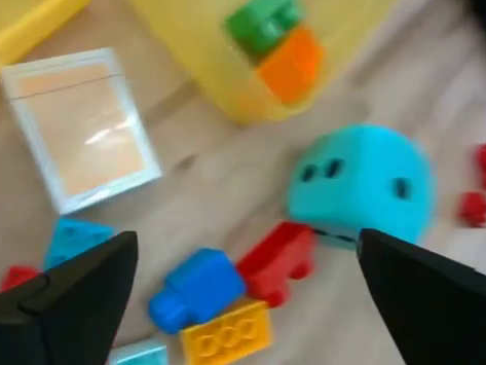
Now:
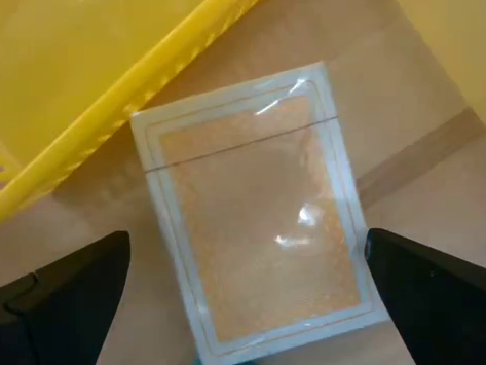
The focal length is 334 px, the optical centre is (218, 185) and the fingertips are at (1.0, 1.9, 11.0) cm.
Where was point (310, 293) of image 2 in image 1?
[117, 165]
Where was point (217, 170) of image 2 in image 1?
[55, 99]
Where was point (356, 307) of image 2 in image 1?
[143, 170]
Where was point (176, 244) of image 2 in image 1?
[36, 141]
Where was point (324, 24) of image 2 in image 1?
[112, 32]
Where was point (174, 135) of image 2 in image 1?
[27, 78]
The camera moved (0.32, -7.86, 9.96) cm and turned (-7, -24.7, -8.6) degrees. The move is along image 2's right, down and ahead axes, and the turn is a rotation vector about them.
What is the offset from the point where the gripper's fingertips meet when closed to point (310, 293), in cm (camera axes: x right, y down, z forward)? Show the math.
Match in image 1: (117, 165)
Lens distortion: small
With the camera's turn undone = (117, 165) rotated by (7, 24.7, 8.6) degrees = (271, 120)
Disparity in y = 120 - 293 = -173 px
Pixels from centre = 120 - 185 = -65 px
Depth = (focal length * move down - pixels from centre * move ahead) / disparity = (334 * (-7.86) - (-65) * 9.96) / (-173) = (-2625.24 - (-647.4)) / (-173) = -1977.84 / (-173) = 11.4 cm
Right of the camera = (x - centre x) * depth / focal length = (310 - 218) * 11.4 / 334 = 3.1 cm
Down from the camera = (y - centre y) * depth / focal length = (293 - 185) * 11.4 / 334 = 3.7 cm
Offset = (right, down, depth) - fingertips = (3.1, 3.7, 11.4) - (1.0, 1.9, 11.0) = (2.1, 1.8, 0.4) cm
Would closing now pinch that exact spot? no
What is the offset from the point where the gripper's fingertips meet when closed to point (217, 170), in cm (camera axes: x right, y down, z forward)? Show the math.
Match in image 1: (55, 99)
Lens distortion: small
With the camera's turn undone = (55, 99) rotated by (7, 24.7, 8.6) degrees = (223, 52)
Disparity in y = 52 - 170 = -118 px
Pixels from centre = 52 - 185 = -133 px
Depth = (focal length * move down - pixels from centre * move ahead) / disparity = (334 * (-7.86) - (-133) * 9.96) / (-118) = (-2625.24 - (-1324.68)) / (-118) = -1300.56 / (-118) = 11.0 cm
Right of the camera = (x - centre x) * depth / focal length = (217 - 218) * 11.0 / 334 = 0.0 cm
Down from the camera = (y - centre y) * depth / focal length = (170 - 185) * 11.0 / 334 = -0.5 cm
Offset = (right, down, depth) - fingertips = (0.0, -0.5, 11.0) - (1.0, 1.9, 11.0) = (-1.0, -2.4, 0.0) cm
Would closing now pinch that exact spot? no
